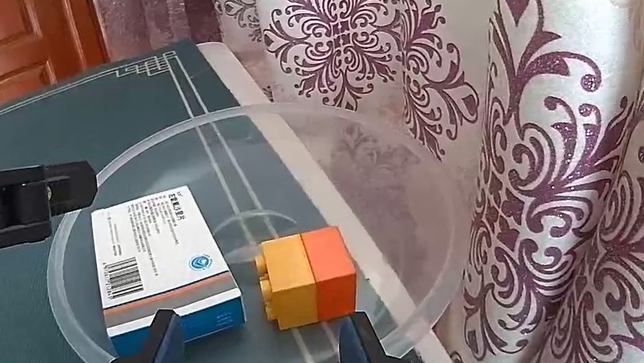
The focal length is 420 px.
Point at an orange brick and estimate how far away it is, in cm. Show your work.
Location: (332, 266)
Opposite edges: (313, 276), (355, 267)
Size in pixels = √((355 - 313)² + (276 - 267)²) = 43 px
True size ≈ 1.9 cm
Depth = focal length × true size / size in pixels = 420 × 1.9 / 43 = 18.6 cm
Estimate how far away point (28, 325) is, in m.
0.222
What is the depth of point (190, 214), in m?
0.237
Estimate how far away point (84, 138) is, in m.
0.393
